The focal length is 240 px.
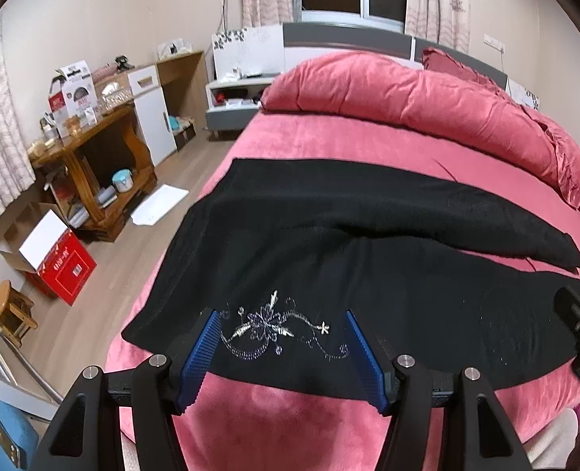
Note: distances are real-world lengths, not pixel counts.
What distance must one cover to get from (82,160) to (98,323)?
81.7 cm

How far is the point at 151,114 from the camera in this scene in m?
1.188

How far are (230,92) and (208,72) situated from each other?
40.0 cm

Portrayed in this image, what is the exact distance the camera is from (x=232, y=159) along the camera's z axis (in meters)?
0.499

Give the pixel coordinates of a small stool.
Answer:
(8, 310)

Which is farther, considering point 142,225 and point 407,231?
point 142,225

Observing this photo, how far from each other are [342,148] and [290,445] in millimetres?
557

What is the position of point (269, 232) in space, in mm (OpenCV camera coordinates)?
(-27, -4, 329)

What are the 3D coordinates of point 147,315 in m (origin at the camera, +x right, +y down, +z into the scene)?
(-0.173, 0.097, 0.248)

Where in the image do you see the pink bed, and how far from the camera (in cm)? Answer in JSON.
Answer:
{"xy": [325, 144], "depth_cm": 54.8}

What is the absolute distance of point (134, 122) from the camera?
108.6 cm

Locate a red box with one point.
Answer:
(60, 267)

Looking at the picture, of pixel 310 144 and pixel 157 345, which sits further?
pixel 310 144

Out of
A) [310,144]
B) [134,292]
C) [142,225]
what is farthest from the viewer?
[142,225]

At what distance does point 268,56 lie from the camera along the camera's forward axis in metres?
1.496

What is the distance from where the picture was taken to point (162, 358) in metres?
0.069

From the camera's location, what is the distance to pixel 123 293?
80.8 centimetres

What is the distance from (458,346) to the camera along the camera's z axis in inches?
8.47

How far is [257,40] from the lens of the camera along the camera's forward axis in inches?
55.08

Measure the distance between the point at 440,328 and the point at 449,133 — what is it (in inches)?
25.88
